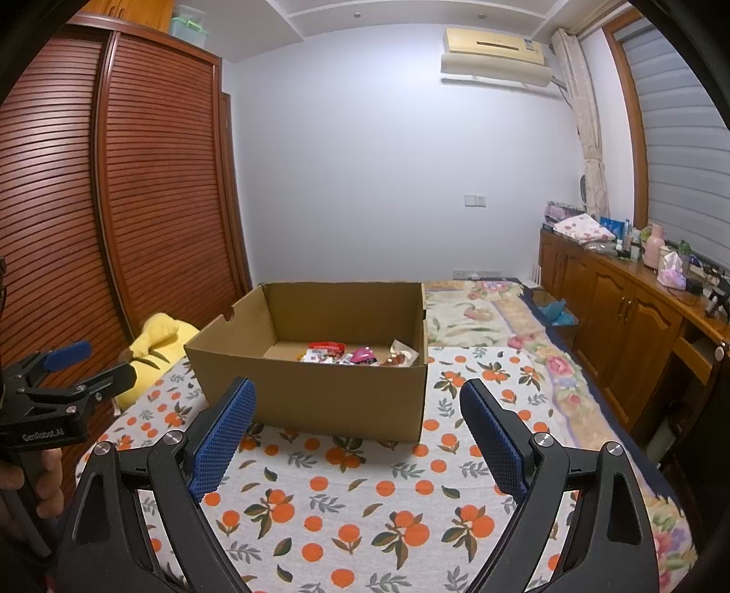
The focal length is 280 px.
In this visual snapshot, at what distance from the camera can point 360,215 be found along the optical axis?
2.141 meters

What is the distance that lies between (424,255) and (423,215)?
0.326 metres

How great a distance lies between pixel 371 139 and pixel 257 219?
3.870 ft

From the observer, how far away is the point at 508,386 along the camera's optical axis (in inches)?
14.97

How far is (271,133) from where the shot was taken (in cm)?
194.8

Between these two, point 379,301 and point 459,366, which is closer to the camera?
point 459,366

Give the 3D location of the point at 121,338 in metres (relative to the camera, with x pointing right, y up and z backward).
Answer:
(-0.818, -0.125, -0.715)

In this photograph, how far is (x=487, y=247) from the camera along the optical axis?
2073 mm

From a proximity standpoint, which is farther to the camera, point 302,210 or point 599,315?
point 302,210

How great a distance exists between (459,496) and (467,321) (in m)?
0.987

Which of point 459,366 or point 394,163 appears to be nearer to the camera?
point 459,366

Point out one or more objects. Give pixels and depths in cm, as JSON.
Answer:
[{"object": "floral quilt", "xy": [484, 310], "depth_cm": 120.9}]

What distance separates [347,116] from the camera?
5.961ft

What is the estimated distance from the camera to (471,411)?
0.101 m

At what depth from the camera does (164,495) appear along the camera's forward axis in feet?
0.156

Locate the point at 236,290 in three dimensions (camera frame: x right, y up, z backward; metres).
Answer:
(-0.650, 0.064, -1.416)

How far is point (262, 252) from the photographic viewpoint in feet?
7.888

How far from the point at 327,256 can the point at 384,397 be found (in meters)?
2.117
